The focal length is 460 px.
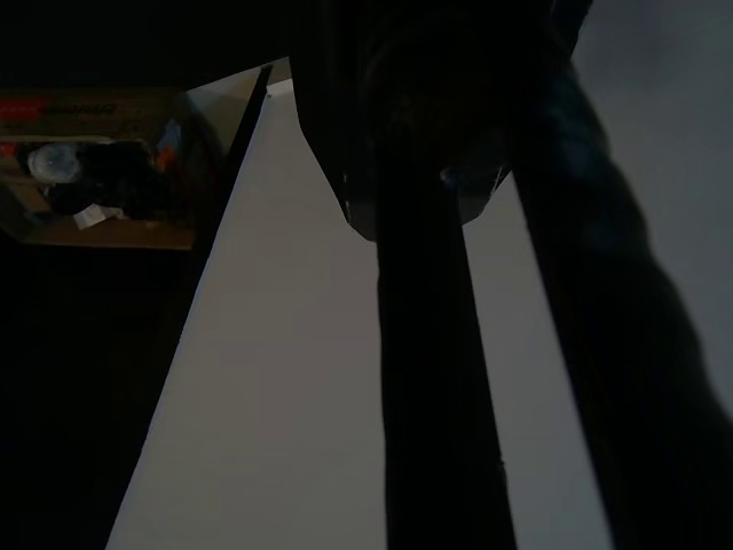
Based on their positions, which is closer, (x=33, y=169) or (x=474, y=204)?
(x=474, y=204)

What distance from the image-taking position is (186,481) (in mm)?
302

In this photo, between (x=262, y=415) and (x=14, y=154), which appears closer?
(x=262, y=415)

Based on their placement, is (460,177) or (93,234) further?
(93,234)

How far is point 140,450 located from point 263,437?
0.297 feet

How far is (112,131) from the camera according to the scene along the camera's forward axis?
61.1cm

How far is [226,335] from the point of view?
1.212 ft

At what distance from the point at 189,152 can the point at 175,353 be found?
42.9 cm

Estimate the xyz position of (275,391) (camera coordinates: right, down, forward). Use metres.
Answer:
(-0.068, 0.077, 0.325)

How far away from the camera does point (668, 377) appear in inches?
1.87

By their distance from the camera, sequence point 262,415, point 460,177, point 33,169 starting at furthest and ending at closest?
1. point 33,169
2. point 262,415
3. point 460,177

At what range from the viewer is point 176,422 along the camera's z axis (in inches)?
13.02

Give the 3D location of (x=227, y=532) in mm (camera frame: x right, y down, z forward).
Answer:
(-87, 151, 274)

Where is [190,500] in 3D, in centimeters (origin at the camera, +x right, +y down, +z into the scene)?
(-11.7, 14.1, 29.3)

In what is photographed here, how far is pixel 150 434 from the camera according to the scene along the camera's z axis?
32.6cm

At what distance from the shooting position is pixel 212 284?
1.339 ft

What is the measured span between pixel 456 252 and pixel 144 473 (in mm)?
332

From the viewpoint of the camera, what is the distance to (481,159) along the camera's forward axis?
0.066 meters

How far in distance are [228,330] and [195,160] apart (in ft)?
1.421

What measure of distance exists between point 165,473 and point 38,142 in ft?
1.901

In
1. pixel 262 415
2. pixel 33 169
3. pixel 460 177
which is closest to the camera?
pixel 460 177

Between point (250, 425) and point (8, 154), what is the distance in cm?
66.1

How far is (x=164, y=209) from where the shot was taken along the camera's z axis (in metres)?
0.683
